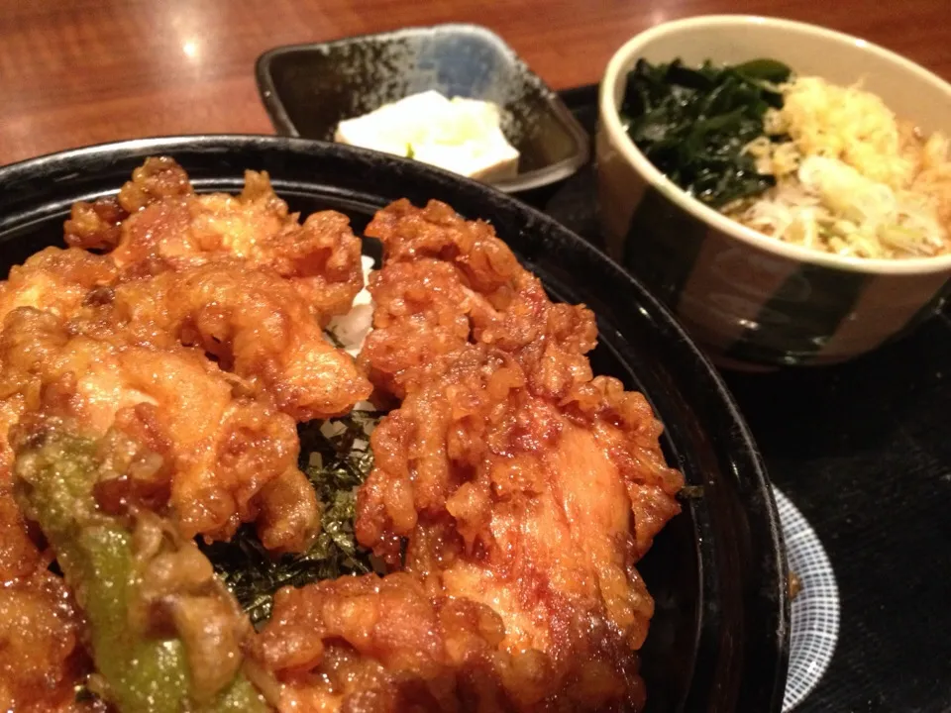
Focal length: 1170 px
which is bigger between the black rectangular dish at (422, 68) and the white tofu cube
black rectangular dish
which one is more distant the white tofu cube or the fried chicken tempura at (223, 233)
white tofu cube
